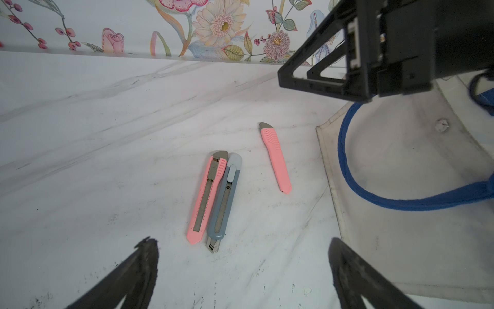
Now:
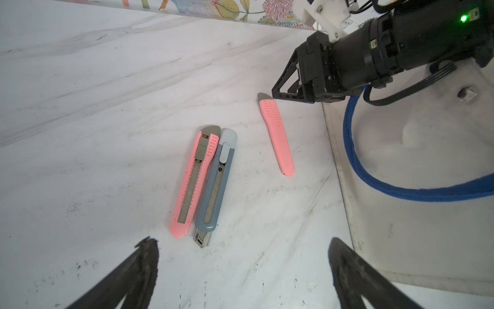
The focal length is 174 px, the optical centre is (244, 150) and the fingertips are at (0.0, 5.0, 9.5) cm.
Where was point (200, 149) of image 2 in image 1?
[212, 170]
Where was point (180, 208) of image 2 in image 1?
[195, 219]
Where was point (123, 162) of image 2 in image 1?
[151, 181]
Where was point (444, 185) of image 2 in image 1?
[418, 197]
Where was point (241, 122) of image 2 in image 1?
[245, 147]
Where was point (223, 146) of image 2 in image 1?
[231, 168]
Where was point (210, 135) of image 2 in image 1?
[219, 159]
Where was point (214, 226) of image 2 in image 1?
[222, 235]
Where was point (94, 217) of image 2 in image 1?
[128, 225]
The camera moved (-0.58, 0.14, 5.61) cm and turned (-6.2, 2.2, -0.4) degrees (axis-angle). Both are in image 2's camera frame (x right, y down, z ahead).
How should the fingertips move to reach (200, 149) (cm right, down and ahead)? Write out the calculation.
Same point in image 1: (212, 170)
Lens distortion: small
Corrected for the turn = (212, 170) rotated by (6.2, -2.2, 0.4) degrees = (205, 151)
Disparity in x = 205 − 200 = 5 px, too small to triangulate
Estimated depth ≈ 25.7 cm
Right of the camera = (x − centre x) × depth ÷ focal length = (200 − 244) × 25.7 ÷ 174 = -6.5 cm
Down from the camera = (y − centre y) × depth ÷ focal length = (149 − 150) × 25.7 ÷ 174 = -0.1 cm
From the fingertips = (right, down, depth) − fingertips = (-6.5, -0.1, 25.7) − (0.0, 5.0, 9.5) = (-6.5, -5.1, 16.2) cm
Between the fingers? no
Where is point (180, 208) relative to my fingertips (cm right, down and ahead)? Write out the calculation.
Same point in image 1: (195, 219)
Lens distortion: small, but non-square pixels can throw off triangulation
Estimated depth ≈ 22.4 cm
Right of the camera ≈ -8.3 cm
Down from the camera ≈ 7.0 cm
From the fingertips = (right, down, depth) − fingertips = (-8.3, 7.0, 22.4) − (0.0, 5.0, 9.5) = (-8.3, 2.0, 12.9) cm
Between the fingers? no
